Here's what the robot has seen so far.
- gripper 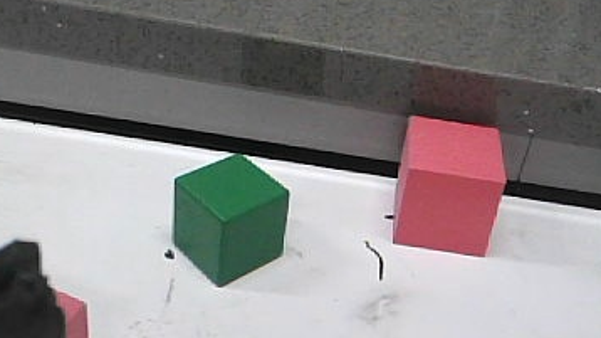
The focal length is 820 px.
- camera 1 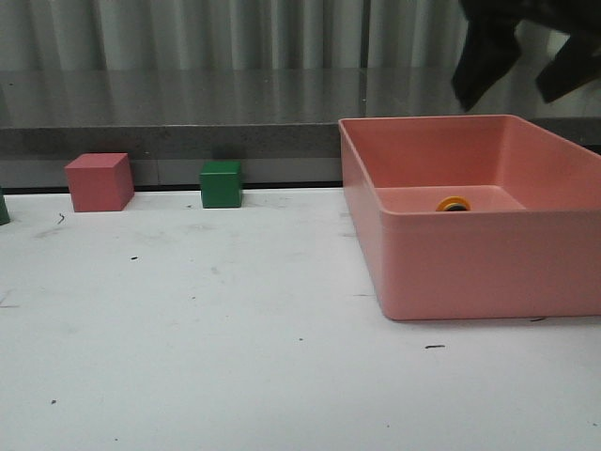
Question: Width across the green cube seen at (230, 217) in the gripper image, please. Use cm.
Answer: It's about 7.5 centimeters across.

